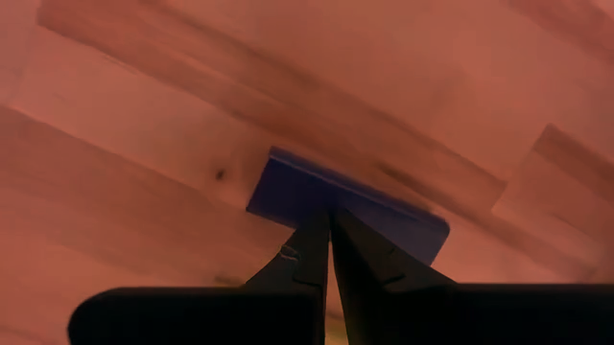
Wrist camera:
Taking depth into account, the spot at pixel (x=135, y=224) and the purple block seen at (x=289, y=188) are 6.3 cm apart.
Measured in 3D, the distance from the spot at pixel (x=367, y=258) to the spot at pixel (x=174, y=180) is 8.4 cm.
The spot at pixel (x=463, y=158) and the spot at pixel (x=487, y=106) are 2.2 cm apart.
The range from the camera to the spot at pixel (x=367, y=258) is 7.0 cm.
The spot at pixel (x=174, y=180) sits 12.0 cm from the camera.
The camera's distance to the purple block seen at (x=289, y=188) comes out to 11.7 cm.
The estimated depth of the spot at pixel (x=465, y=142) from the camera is 12.7 cm.
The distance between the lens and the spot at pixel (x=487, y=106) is 12.4 cm.
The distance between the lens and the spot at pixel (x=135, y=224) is 12.3 cm.
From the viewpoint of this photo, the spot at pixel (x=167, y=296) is 3.4 cm away.
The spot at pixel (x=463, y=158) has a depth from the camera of 12.9 cm.
